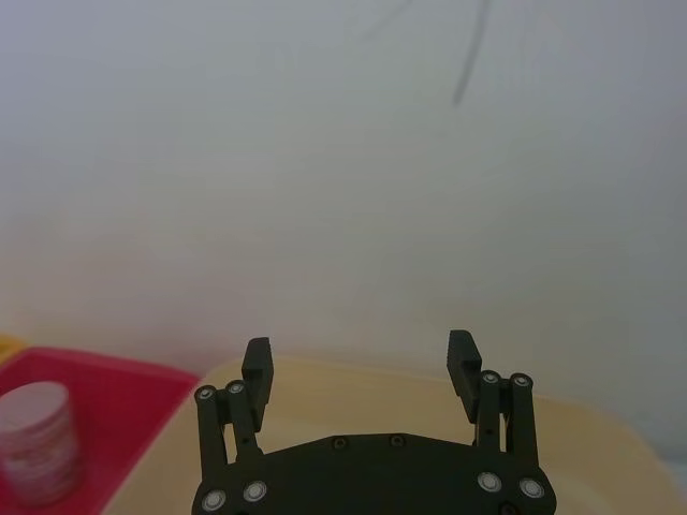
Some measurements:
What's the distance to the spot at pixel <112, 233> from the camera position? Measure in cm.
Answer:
41.2 centimetres
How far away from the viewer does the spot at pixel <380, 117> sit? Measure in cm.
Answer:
31.1 centimetres
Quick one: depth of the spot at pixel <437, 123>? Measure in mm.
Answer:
302 millimetres
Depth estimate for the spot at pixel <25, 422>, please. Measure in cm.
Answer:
28.5 centimetres
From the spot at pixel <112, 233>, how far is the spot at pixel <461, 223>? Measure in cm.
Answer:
33.0 centimetres
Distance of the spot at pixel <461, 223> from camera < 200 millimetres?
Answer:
nope
